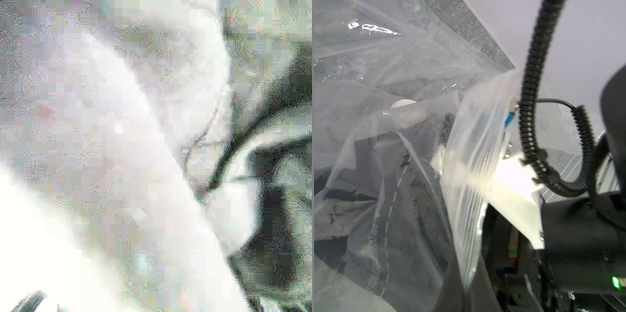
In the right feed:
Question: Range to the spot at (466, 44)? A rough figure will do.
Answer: around 38 centimetres

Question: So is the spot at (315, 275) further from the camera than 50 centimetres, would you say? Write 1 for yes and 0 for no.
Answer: 0

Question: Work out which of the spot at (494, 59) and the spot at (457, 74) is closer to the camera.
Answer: the spot at (457, 74)

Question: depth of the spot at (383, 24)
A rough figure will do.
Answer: around 31 centimetres

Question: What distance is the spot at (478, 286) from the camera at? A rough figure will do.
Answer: around 6 centimetres

